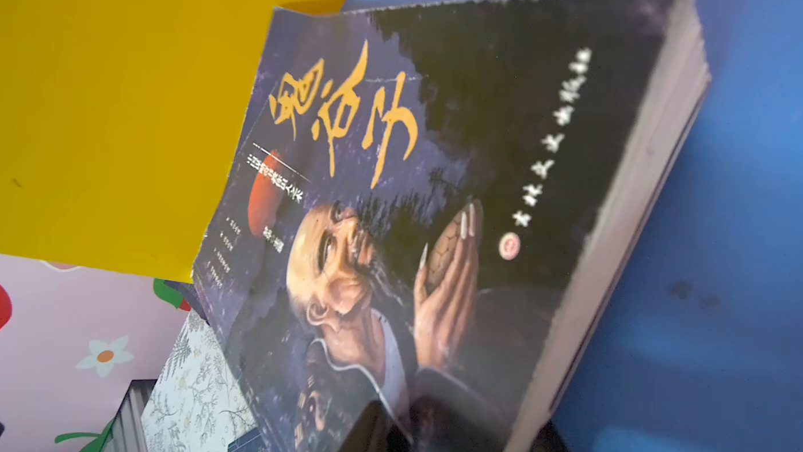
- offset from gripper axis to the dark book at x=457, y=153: 2 mm to the right / 54 mm up
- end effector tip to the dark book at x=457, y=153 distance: 63 mm
